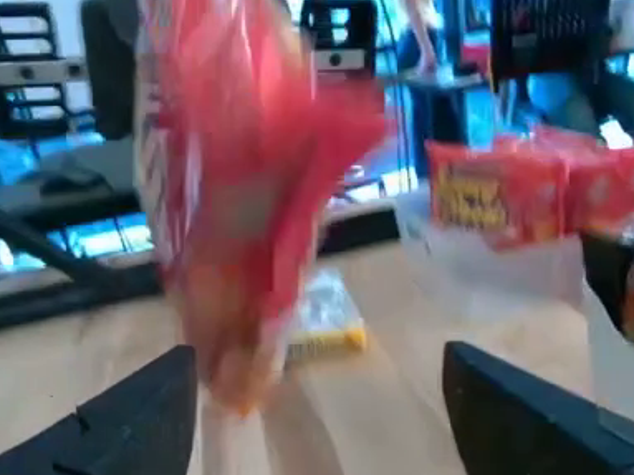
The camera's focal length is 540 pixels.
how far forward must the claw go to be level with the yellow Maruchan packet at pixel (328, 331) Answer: 11.8 in.
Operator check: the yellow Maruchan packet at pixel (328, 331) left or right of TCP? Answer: Right.
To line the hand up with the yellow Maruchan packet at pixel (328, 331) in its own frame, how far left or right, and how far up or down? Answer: 1.3 in right, 5.7 in down.
